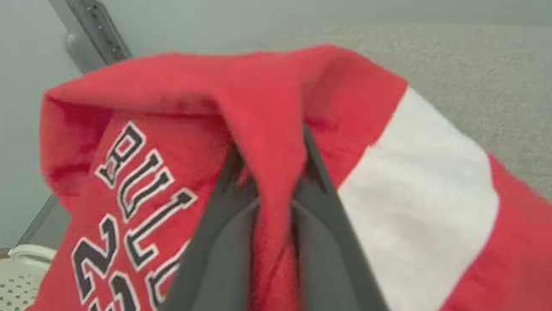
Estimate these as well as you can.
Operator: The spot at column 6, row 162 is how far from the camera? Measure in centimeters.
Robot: 57.5 centimetres
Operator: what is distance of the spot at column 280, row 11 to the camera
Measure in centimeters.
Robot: 62.9 centimetres
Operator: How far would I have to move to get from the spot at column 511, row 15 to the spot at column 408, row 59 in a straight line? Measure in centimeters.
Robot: 33.9 centimetres
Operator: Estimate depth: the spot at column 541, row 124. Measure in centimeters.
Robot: 23.0 centimetres
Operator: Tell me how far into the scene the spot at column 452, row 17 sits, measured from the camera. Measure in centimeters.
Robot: 55.7 centimetres
